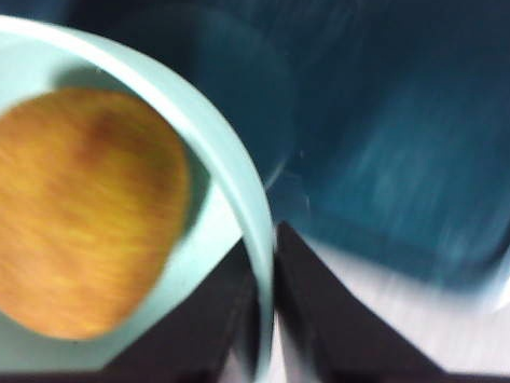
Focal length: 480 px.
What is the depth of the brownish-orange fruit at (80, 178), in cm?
11.9
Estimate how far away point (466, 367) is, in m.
0.210
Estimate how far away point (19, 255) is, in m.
0.114
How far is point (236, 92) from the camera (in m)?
0.186
